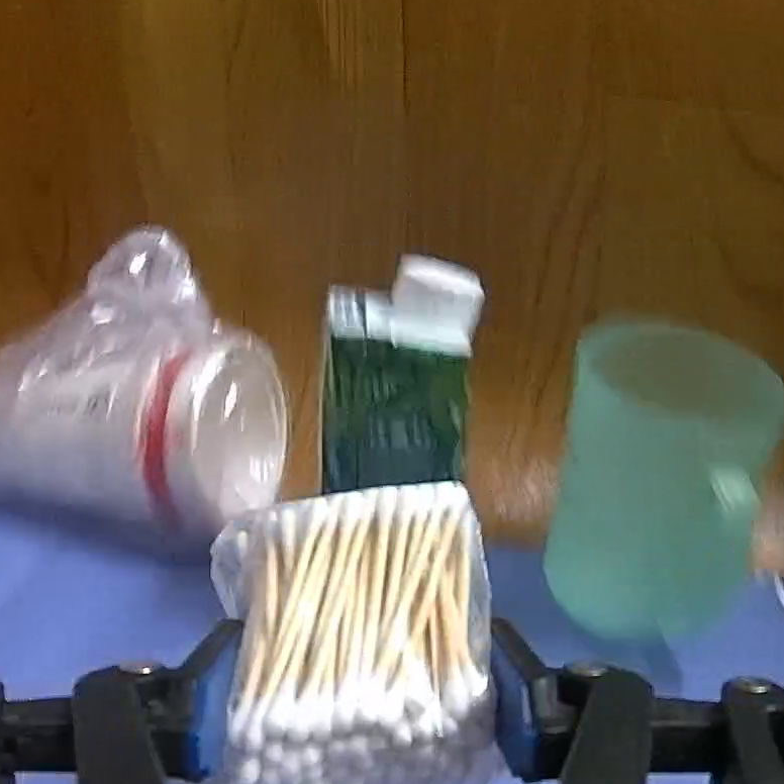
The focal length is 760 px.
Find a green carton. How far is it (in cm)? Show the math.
Location: (395, 406)
Edges: (323, 371), (467, 378)
Apparent size = sqrt((467 - 323)^2 + (378 - 371)^2) = 144 px
Actual size: about 4.4 cm
Depth = focal length * actual size / apparent size = 760 * 4.4 / 144 = 23.2 cm
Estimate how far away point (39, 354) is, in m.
0.328
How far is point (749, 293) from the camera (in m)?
0.299
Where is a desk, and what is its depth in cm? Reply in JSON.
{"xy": [57, 558], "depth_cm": 31.1}
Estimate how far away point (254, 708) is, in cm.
11.4
